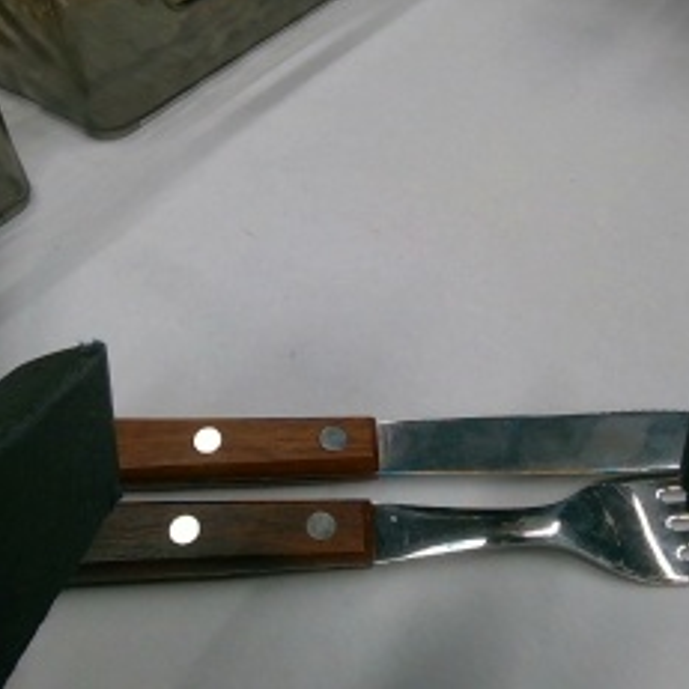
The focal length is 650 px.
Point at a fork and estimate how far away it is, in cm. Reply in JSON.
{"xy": [621, 523], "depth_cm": 13.7}
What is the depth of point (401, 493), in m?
0.143
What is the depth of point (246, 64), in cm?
25.1
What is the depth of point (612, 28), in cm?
28.5
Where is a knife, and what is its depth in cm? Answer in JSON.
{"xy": [177, 451], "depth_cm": 13.8}
